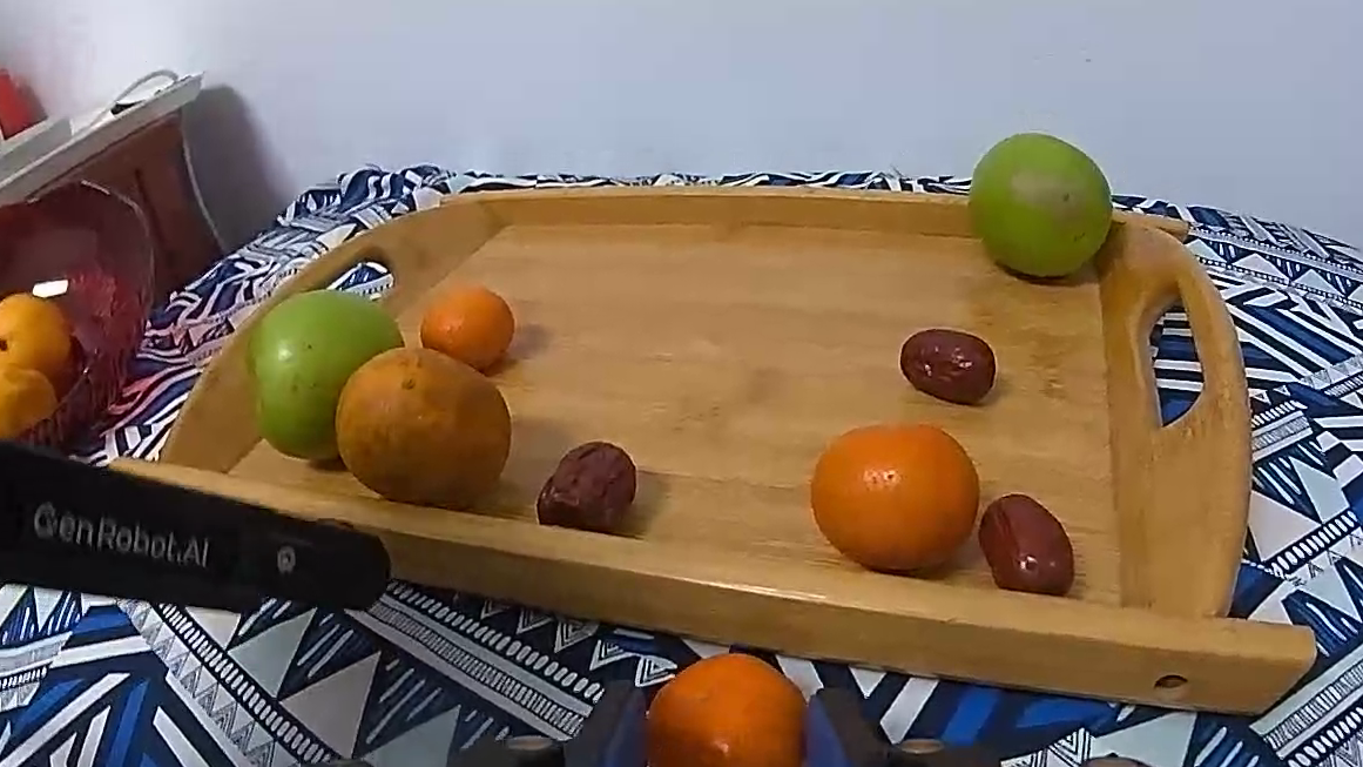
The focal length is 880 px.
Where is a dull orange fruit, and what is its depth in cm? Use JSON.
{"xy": [726, 731], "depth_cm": 14.2}
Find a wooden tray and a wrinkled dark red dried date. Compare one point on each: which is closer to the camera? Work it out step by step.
Wooden tray: at (713, 334), depth ≈ 32.1 cm
Wrinkled dark red dried date: at (588, 492), depth ≈ 22.7 cm
Compare the depths: 22.7 < 32.1
Answer: wrinkled dark red dried date
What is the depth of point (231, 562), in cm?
12.4
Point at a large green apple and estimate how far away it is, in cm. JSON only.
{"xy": [308, 344], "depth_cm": 25.0}
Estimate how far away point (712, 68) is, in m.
0.532
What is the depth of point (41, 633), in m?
0.251
